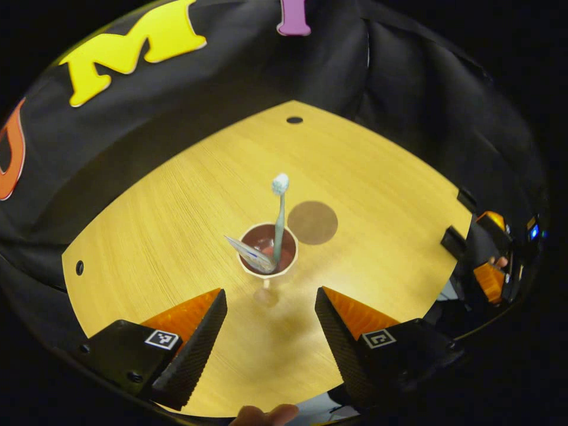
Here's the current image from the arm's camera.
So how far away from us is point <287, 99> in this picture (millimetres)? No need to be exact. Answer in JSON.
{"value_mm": 557}
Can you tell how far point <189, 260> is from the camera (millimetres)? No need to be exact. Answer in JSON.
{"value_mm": 293}
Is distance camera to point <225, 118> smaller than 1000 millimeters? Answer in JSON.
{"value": true}
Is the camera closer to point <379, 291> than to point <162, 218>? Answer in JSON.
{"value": true}
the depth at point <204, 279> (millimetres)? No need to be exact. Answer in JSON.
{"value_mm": 275}
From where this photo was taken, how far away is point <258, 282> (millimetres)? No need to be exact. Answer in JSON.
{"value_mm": 274}
